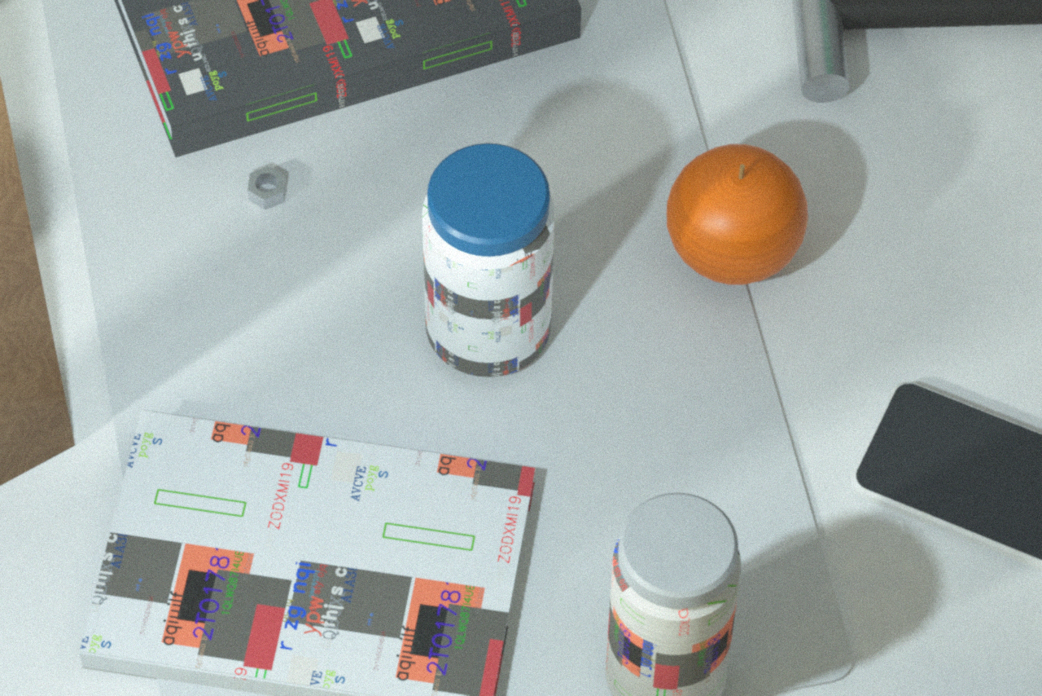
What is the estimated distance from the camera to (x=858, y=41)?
1.911m

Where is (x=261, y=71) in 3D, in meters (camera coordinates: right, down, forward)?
(-0.141, -0.150, 1.859)

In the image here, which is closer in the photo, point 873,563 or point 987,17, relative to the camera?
point 873,563

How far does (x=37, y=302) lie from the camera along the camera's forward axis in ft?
5.406

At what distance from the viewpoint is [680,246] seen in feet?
5.880

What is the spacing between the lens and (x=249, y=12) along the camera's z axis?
1880 mm

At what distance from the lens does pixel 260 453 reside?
1.746 m

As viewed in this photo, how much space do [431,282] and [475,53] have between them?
0.195 meters

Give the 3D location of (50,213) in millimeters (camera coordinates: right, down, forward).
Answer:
(-254, -72, 1845)

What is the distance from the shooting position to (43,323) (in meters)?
1.665

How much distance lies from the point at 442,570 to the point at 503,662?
55 mm

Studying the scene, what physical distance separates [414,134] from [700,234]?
18.8cm

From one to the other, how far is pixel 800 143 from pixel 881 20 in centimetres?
8.7

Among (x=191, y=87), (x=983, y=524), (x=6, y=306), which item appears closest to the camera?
(x=6, y=306)

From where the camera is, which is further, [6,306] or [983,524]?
[983,524]

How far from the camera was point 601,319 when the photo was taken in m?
1.810

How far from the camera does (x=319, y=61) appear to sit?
6.112 feet
